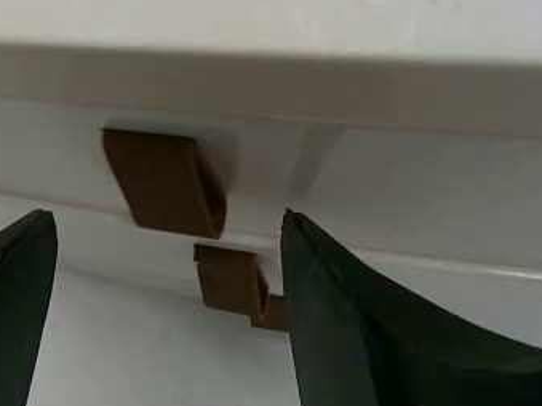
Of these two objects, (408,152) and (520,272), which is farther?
(520,272)

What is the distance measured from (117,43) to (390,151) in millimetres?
52

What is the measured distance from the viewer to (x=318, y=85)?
0.097 m

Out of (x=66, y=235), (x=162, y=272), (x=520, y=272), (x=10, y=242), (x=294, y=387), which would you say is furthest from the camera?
(x=294, y=387)

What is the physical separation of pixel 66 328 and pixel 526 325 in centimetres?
23.0

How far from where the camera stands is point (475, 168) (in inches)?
4.65

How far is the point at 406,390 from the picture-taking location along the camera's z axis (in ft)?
0.224

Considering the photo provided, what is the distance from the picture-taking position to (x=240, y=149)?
128 mm

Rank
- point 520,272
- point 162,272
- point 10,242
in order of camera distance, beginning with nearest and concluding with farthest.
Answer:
point 10,242 < point 520,272 < point 162,272

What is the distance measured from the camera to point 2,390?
106 mm

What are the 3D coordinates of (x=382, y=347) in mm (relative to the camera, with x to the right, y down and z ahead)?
(13, 17, 79)

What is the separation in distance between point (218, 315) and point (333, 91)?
0.243m

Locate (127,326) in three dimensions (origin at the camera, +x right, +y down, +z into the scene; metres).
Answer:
(-0.077, 0.066, 0.331)

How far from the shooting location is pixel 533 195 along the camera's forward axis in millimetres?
126

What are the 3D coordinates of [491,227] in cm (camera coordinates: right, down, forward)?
(4.8, 0.5, 14.6)

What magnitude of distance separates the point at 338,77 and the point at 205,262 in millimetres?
116

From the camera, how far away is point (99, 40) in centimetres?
9.9

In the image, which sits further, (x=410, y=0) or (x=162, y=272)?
(x=162, y=272)

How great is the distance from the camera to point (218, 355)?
0.320 m

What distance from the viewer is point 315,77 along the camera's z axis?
96 millimetres

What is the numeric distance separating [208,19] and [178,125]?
32 millimetres

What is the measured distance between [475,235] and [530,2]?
0.078 m
